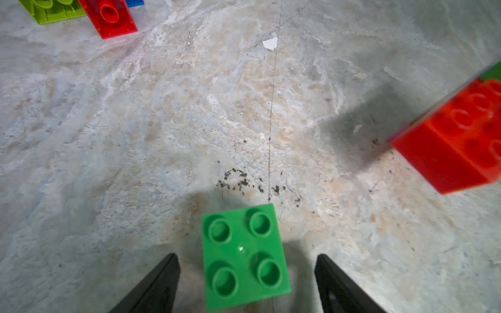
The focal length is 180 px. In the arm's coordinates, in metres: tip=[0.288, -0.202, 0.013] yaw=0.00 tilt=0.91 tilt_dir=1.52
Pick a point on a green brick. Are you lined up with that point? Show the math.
Green brick: pixel (245, 257)
Spot straight below the gripper: (247, 259)
Gap right in the picture ≈ -0.002 m
Gap up in the picture ≈ 0.001 m
Picture right, in the arm's axes = (cos(yaw), sin(yaw)) = (cos(0.00), sin(0.00)) = (1.000, 0.000)
Picture up, in the arm's axes = (-sin(yaw), cos(yaw)) = (0.000, 1.000)
Move = gap right × picture right + gap up × picture up = -0.002 × (1.000, 0.000) + 0.001 × (0.000, 1.000) = (-0.002, 0.001) m
New position = tip + move = (0.288, -0.202) + (-0.002, 0.001) = (0.286, -0.201) m
Distance to move = √((-0.002)² + 0.001²) = 0.002 m
Lined up (within 0.02 m)? 0.002 < 0.02, so yes
